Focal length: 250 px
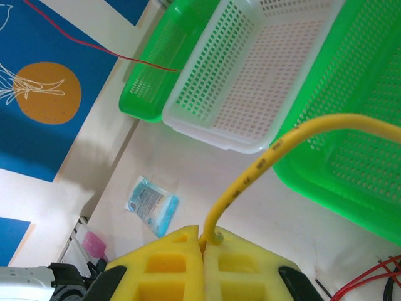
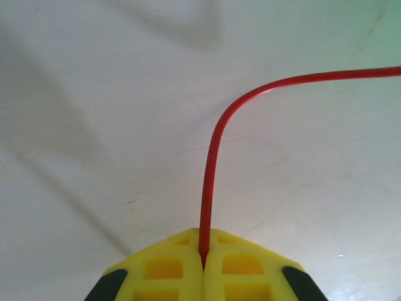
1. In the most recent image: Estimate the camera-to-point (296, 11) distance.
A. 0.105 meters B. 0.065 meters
A.
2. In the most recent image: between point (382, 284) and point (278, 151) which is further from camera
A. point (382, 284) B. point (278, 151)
A.
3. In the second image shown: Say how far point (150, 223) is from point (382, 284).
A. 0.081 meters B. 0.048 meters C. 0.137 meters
C.
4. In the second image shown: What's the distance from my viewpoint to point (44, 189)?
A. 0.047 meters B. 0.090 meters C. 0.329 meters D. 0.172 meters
B.
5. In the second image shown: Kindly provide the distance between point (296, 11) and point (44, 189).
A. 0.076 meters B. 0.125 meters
B.
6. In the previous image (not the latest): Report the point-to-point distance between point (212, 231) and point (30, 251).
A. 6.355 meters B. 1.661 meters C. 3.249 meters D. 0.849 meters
D.
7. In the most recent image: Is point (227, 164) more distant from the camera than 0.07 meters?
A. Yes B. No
A.
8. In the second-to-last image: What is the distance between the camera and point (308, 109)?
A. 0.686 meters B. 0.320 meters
B.
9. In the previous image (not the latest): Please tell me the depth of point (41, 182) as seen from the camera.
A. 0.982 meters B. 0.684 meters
B.
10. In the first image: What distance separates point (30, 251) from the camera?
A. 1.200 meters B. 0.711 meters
B.
